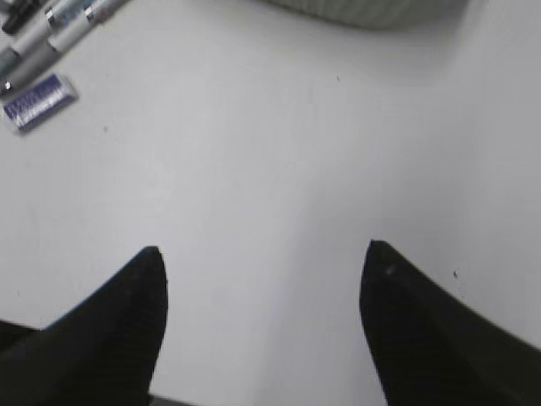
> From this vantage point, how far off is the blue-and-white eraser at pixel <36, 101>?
Roughly 29.0 centimeters
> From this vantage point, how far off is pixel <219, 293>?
Roughly 30.6 centimeters
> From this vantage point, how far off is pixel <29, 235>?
Roughly 30.3 centimeters
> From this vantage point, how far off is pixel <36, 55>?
Roughly 29.2 centimeters
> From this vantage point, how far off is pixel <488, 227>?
Roughly 30.8 centimeters
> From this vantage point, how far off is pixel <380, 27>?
Roughly 29.8 centimeters
